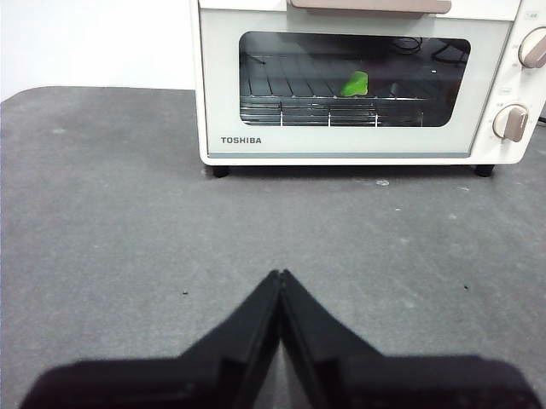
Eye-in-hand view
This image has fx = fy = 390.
the oven @ (212, 84) lateral offset = Left by 6 cm.
fingertips → the green pepper @ (356, 83) = 31 cm.
EE vertical move in image to aim at the oven @ (212, 84) = Up.
